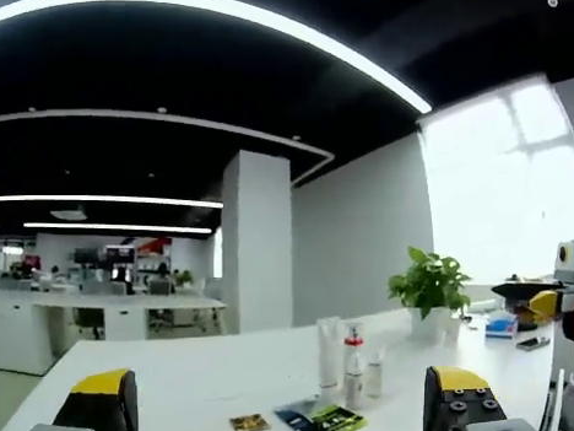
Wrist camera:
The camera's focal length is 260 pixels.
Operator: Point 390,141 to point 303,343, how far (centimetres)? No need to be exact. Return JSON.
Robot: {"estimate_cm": 268}
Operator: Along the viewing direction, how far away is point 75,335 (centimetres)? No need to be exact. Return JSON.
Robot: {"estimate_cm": 196}
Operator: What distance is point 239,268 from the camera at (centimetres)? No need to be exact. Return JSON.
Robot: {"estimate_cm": 291}
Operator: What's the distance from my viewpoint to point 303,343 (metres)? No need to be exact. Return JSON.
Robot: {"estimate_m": 0.90}
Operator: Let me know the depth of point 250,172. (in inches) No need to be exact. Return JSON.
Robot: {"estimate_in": 125}
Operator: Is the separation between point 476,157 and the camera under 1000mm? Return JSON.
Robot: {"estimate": false}
